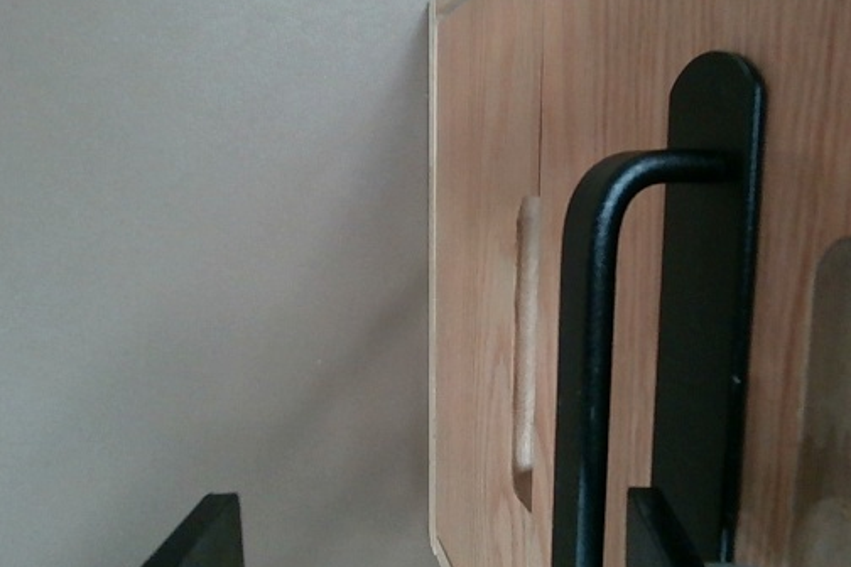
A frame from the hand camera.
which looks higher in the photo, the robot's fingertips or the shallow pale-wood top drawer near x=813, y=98 The shallow pale-wood top drawer near x=813, y=98.
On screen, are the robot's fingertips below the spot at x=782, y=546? No.
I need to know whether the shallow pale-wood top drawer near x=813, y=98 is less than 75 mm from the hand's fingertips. No.
